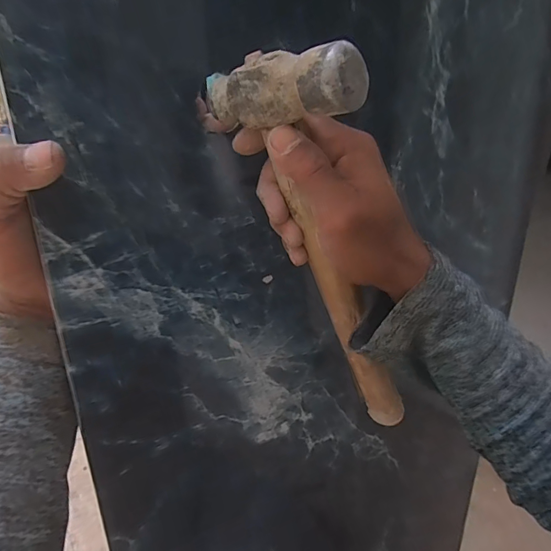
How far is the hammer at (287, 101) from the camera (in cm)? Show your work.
Opposite edges: (339, 39), (379, 423)
Physical size across the view ≈ 28.1 cm
Size in the image = sqrt((379 - 339)^2 + (423 - 39)^2) = 386 px
Focal length ≈ 420 px
Depth = focal length * physical size / size in the image = 420 * 28.1 / 386 = 30.6 cm
